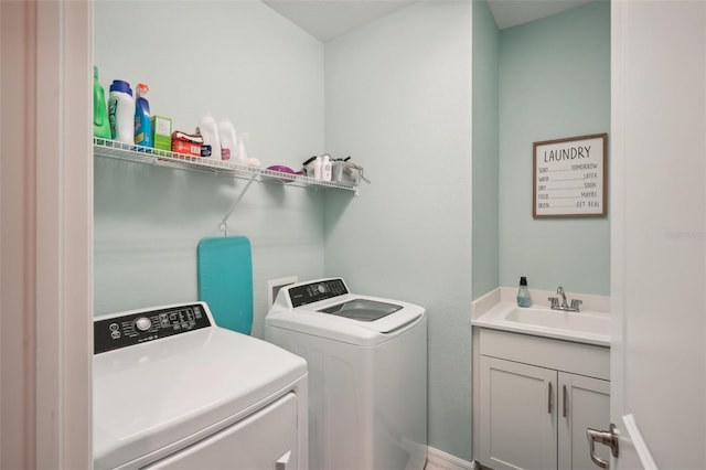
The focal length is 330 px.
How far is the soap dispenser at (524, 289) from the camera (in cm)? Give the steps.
Edges: (524, 276), (524, 307)
True size ≈ 21.9 cm
Size in pixels = 307 - 276 = 31 px
Depth = focal length × true size / size in pixels = 330 × 21.9 / 31 = 233.1 cm
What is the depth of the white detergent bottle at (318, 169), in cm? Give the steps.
Edges: (318, 156), (318, 180)
True size ≈ 15.8 cm
Size in pixels = 180 - 156 = 24 px
Depth = focal length × true size / size in pixels = 330 × 15.8 / 24 = 217.2 cm
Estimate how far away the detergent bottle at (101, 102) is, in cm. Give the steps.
Edges: (96, 66), (99, 138)
True size ≈ 24.9 cm
Size in pixels = √((99 - 96)² + (138 - 66)²) = 72 px
Depth = focal length × true size / size in pixels = 330 × 24.9 / 72 = 114.1 cm
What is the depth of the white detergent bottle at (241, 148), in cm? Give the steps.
Edges: (240, 133), (243, 163)
True size ≈ 15.7 cm
Size in pixels = √((243 - 240)² + (163 - 133)²) = 30 px
Depth = focal length × true size / size in pixels = 330 × 15.7 / 30 = 172.7 cm
